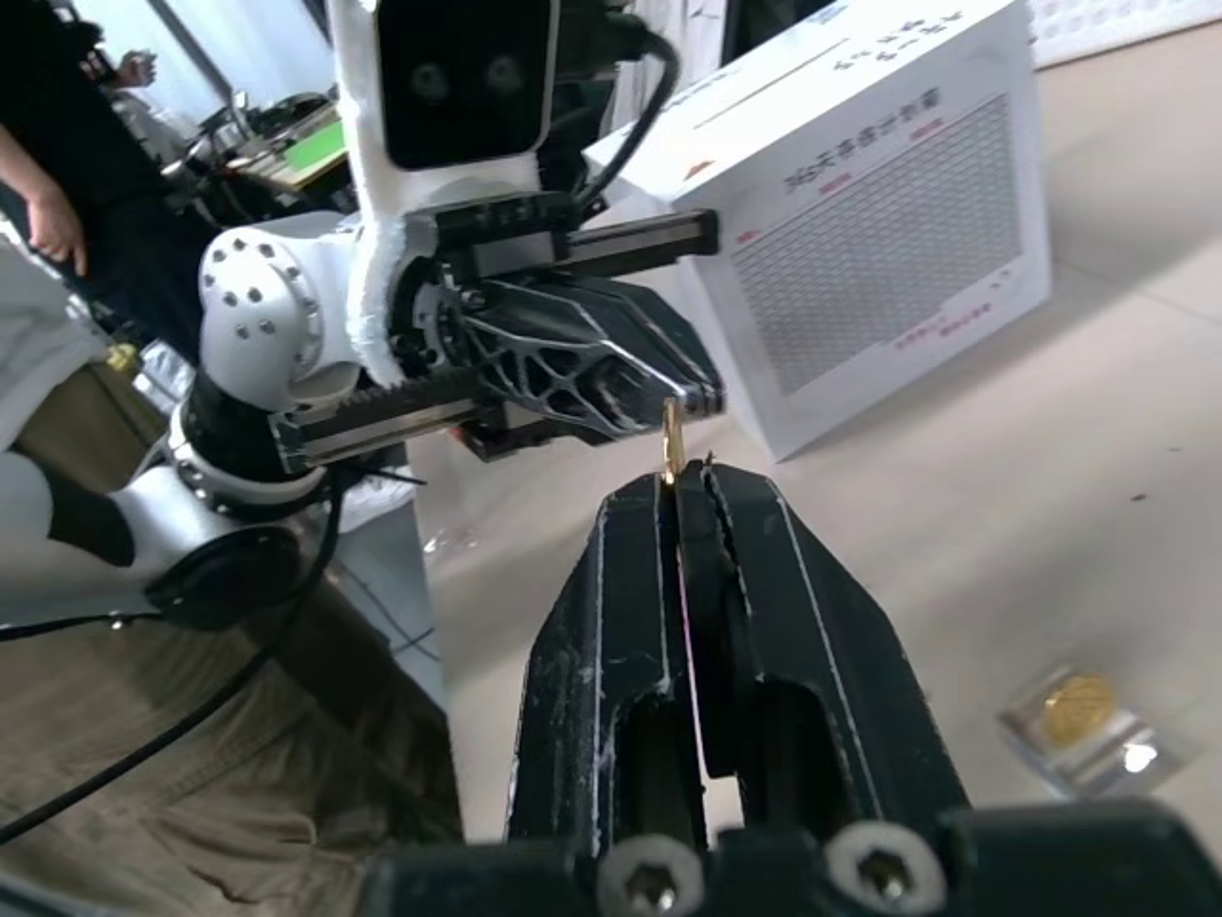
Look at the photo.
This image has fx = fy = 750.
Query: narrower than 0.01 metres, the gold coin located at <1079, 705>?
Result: No.
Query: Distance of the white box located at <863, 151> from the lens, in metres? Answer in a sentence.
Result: From where the picture was taken, the white box located at <863, 151> is about 0.303 metres away.
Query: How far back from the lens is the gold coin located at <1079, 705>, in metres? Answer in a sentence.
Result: Relative to the camera, the gold coin located at <1079, 705> sits at a depth of 0.247 metres.
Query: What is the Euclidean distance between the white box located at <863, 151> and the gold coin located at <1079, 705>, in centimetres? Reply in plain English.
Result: Straight-line distance, the white box located at <863, 151> to the gold coin located at <1079, 705>: 22.1 centimetres.
